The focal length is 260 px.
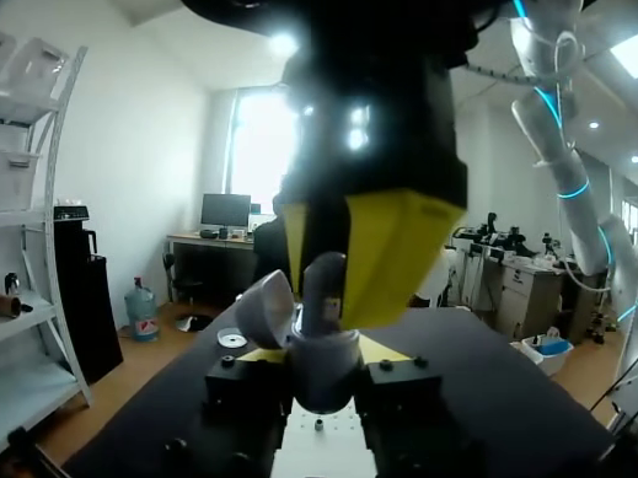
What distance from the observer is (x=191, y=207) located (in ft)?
8.658

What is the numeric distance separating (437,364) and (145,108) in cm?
243.0

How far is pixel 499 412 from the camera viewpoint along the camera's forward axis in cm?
23.5

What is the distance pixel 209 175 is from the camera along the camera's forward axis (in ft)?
9.261

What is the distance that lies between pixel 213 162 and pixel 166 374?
291.1 centimetres

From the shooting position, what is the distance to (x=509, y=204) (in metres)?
2.349

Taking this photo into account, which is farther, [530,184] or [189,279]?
[530,184]

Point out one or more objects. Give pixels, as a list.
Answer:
- case (314, 358)

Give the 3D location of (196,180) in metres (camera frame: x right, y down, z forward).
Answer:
(-1.402, -0.672, 2.666)

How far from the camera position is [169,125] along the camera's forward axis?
6.500 ft

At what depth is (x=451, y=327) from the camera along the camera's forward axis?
555 mm

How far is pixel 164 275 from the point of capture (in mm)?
2217

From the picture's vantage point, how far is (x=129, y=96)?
53.62 inches

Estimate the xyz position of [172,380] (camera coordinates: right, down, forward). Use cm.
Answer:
(-22.2, 21.3, 30.3)

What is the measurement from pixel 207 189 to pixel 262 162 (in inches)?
29.36

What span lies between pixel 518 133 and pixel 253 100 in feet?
10.440

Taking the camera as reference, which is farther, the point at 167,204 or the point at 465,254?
the point at 465,254

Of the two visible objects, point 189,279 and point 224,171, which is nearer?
point 189,279
